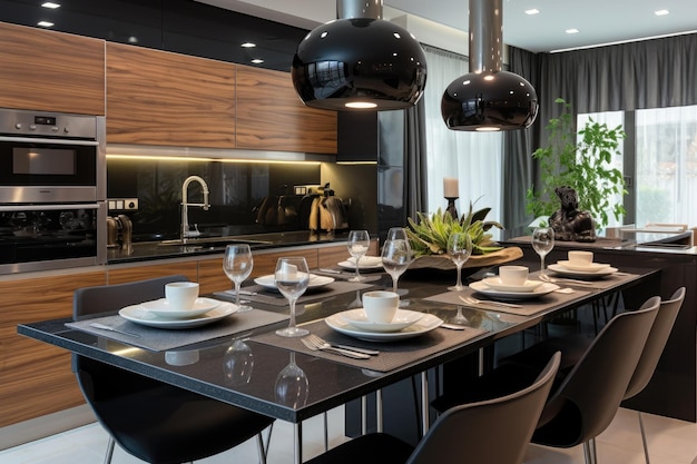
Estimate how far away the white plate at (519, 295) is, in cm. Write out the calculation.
Endpoints: (468, 287), (558, 288)
True size ≈ 28.4 cm
Size in pixels = √((558 − 468)² + (288 − 287)²) = 90 px
Focal length ≈ 660 px
Distance = focal length × true size ÷ size in pixels = 660 × 28.4 ÷ 90 = 208.3 cm
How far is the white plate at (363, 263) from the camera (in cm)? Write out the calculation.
Endpoints: (337, 264), (381, 262)
True size ≈ 17.7 cm
Size in pixels = √((381 − 337)² + (264 − 262)²) = 44 px
Distance = focal length × true size ÷ size in pixels = 660 × 17.7 ÷ 44 = 265.5 cm
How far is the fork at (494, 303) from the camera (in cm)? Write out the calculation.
Endpoints: (461, 299), (522, 305)
True size ≈ 18.6 cm
Size in pixels = √((522 − 461)² + (305 − 299)²) = 61 px
Distance = focal length × true size ÷ size in pixels = 660 × 18.6 ÷ 61 = 201.2 cm
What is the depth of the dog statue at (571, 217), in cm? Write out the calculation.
Endpoints: (568, 185), (568, 241)
True size ≈ 28.5 cm
Size in pixels = 241 − 185 = 56 px
Distance = focal length × true size ÷ size in pixels = 660 × 28.5 ÷ 56 = 335.9 cm
